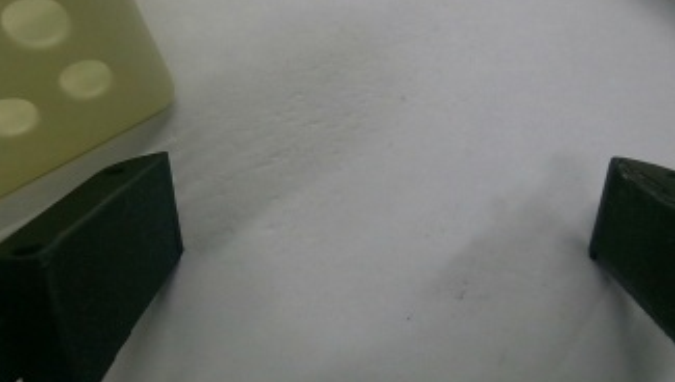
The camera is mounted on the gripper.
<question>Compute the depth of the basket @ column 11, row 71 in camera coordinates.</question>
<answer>3.1 inches</answer>
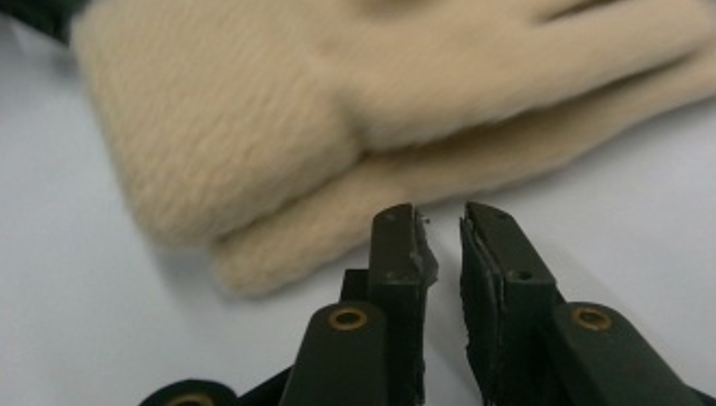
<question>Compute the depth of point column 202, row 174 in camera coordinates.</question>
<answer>3.7 inches</answer>
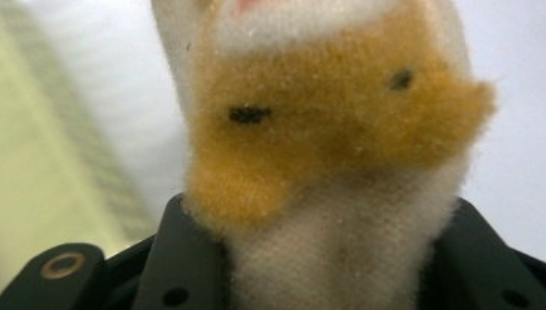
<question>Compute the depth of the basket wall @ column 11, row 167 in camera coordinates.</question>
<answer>8.3 inches</answer>
